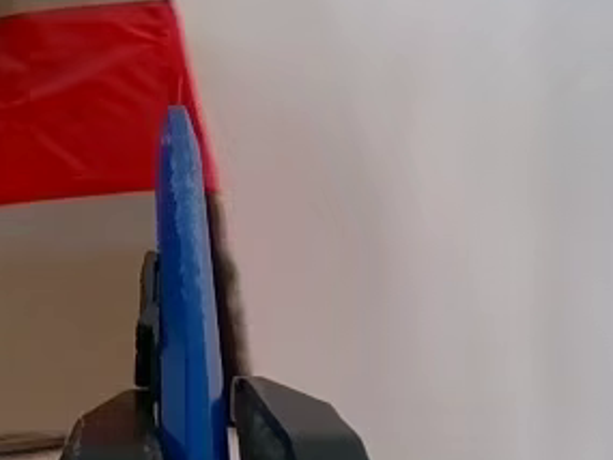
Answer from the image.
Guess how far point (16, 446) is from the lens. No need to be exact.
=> About 0.14 meters.
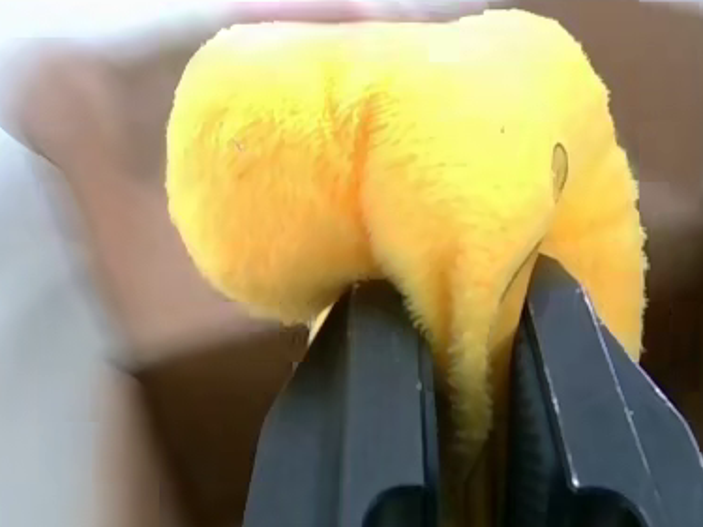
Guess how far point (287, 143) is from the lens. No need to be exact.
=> About 0.07 meters.
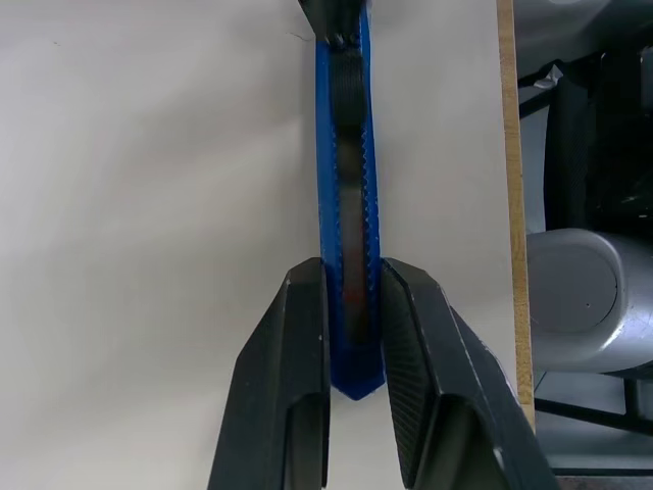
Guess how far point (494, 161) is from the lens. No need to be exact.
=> About 0.12 meters.
